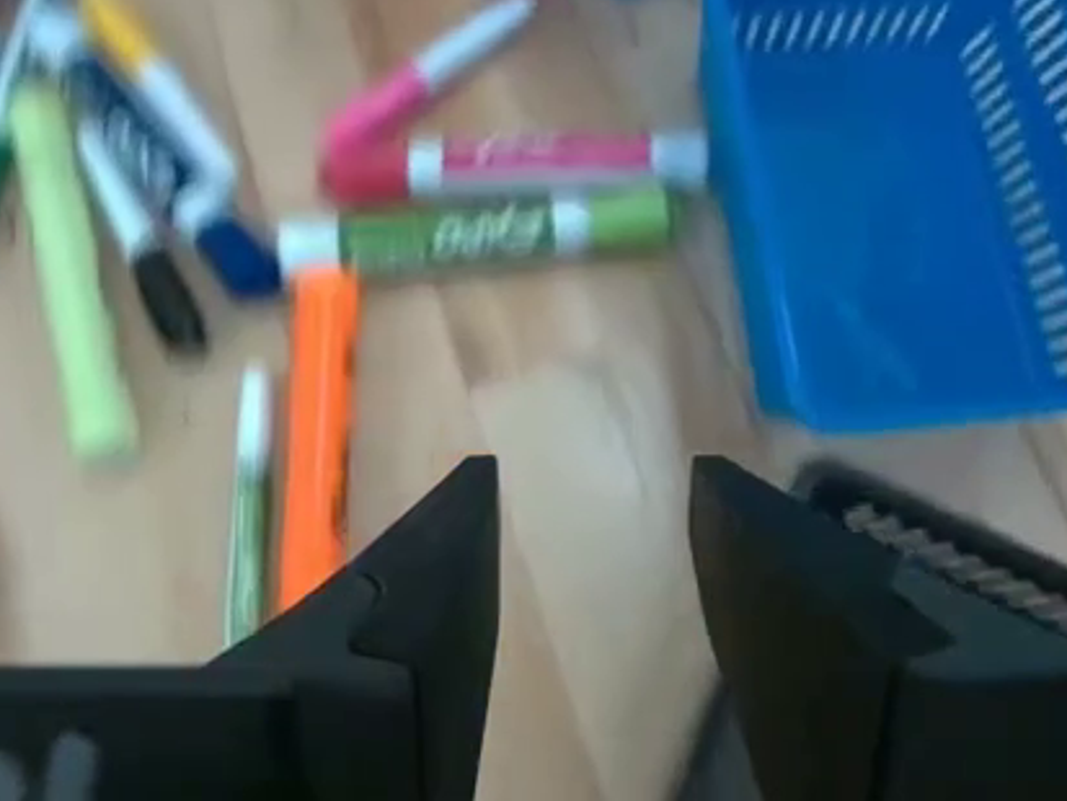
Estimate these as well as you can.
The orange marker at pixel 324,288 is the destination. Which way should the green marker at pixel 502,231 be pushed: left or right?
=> left
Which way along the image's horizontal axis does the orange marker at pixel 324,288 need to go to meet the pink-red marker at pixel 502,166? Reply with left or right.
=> right
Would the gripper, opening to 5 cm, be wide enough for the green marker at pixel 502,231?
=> yes
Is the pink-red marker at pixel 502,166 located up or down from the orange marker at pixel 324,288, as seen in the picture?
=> up
